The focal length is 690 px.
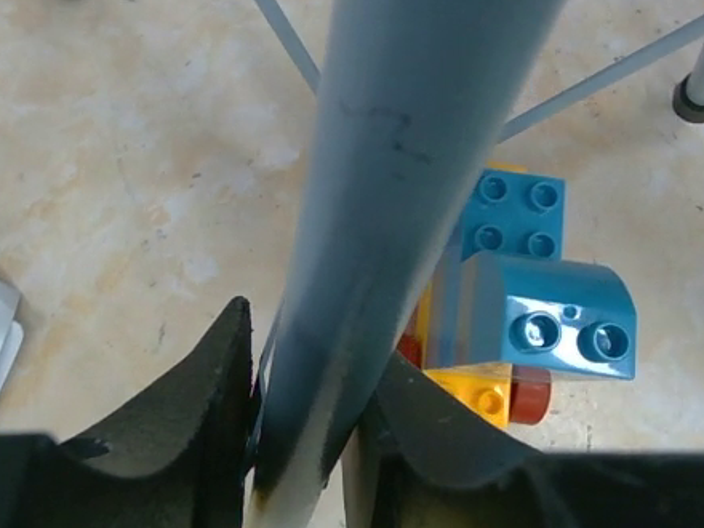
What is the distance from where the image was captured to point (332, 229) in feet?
0.219

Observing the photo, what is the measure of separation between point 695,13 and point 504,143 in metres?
0.111

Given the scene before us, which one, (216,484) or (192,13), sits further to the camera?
(192,13)

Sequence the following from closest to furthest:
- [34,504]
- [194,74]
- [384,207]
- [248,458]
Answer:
[34,504], [384,207], [248,458], [194,74]

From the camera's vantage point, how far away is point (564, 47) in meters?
0.305

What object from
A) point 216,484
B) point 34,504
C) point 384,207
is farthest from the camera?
point 216,484

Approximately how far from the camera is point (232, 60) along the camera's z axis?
28.6cm

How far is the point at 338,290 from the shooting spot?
0.074 metres

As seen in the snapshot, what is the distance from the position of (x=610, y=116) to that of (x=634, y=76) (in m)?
0.023

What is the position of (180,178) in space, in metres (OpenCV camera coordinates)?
(-0.070, -0.035, 0.275)

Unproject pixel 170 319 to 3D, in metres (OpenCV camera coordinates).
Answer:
(-0.071, 0.021, 0.265)

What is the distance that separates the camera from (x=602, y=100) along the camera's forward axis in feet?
0.994

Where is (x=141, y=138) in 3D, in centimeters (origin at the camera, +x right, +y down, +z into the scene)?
(-8.7, -5.2, 27.6)

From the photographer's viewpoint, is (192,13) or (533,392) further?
(192,13)

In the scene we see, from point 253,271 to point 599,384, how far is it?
0.143 metres

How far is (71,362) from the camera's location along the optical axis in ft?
0.847

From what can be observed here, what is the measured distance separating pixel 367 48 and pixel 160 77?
0.251 metres

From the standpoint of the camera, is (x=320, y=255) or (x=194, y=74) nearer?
(x=320, y=255)

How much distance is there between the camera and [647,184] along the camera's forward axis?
0.299m

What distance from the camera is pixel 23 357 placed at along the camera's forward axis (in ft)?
0.841

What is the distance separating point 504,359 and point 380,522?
0.084m

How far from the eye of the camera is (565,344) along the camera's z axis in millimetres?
164

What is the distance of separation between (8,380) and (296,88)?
0.533 ft
